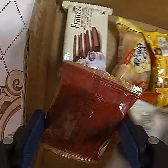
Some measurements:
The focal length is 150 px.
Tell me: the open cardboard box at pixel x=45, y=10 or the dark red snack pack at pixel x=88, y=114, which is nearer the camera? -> the dark red snack pack
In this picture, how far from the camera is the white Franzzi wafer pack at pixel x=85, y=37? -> 21.6 cm
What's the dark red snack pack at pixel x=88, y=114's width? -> 5.4 cm
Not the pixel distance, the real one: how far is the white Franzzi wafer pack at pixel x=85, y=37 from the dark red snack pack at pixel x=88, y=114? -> 13.8 cm
